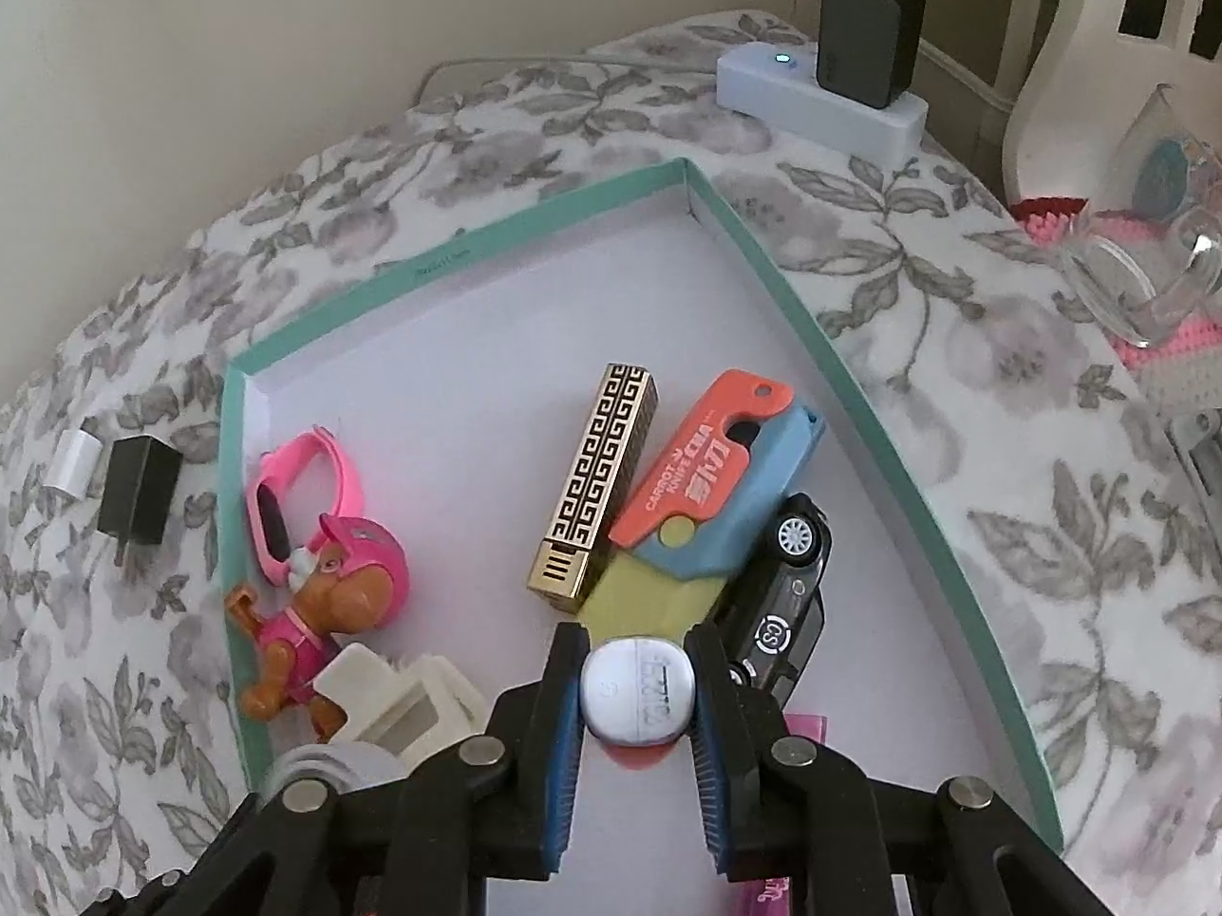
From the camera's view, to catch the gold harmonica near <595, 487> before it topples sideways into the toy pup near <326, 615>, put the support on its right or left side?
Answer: left
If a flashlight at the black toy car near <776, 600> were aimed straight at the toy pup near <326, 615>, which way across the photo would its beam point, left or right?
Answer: left
